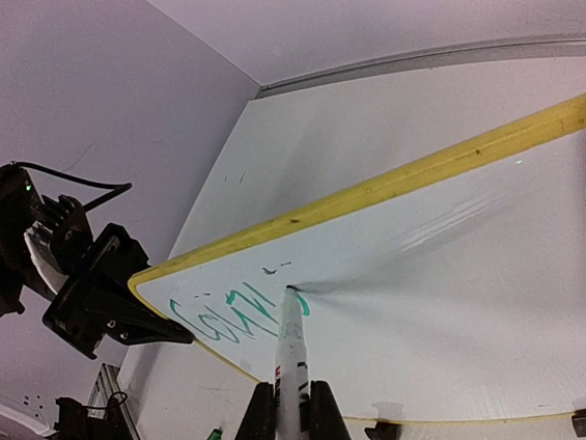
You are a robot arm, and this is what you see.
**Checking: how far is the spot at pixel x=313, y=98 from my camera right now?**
58.9 cm.

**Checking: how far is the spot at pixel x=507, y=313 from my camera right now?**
11.9 cm.

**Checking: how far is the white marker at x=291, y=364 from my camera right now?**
9.9 cm.

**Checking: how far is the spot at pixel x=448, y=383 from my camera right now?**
17.7 cm.

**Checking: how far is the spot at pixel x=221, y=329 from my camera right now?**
20.7 cm.

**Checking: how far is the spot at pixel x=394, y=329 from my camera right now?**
15.0 cm.

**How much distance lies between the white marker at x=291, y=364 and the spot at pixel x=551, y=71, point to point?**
37.6 cm.

